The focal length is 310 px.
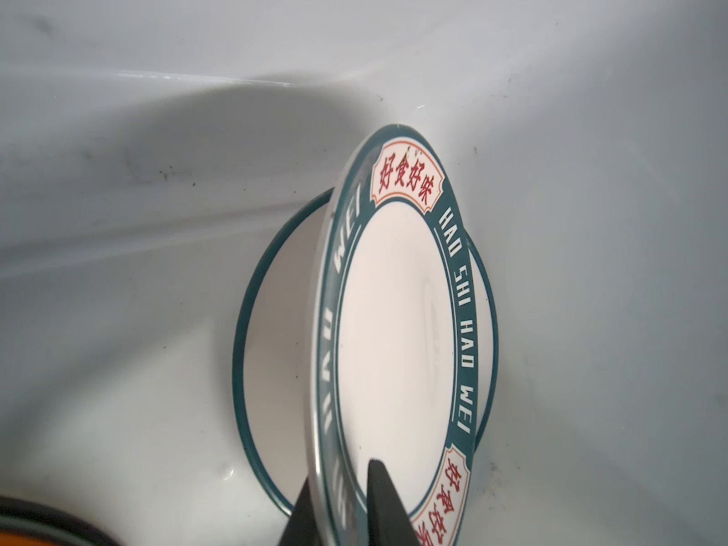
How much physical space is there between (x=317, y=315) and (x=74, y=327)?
99 millimetres

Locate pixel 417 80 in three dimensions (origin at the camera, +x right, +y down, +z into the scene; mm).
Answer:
(25, -85, 156)

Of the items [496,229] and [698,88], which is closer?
[698,88]

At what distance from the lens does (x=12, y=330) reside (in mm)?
91

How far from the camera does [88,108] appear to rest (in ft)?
0.272

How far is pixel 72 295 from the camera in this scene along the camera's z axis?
0.331ft

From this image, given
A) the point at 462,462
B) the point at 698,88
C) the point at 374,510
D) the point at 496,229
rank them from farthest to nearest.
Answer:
1. the point at 496,229
2. the point at 462,462
3. the point at 698,88
4. the point at 374,510

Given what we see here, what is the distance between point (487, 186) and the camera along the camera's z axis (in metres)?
0.207

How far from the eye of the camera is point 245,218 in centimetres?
13.5

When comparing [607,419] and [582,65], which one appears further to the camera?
[607,419]

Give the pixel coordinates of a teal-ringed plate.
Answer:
[270, 331]

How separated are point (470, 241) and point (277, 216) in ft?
0.435

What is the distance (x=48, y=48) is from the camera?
0.071m

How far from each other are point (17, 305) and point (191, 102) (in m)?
0.084

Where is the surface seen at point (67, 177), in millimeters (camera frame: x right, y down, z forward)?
(-92, -27, 91)

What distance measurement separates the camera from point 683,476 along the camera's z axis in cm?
16.2

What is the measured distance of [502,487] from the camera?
0.781 feet

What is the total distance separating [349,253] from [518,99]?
0.461ft
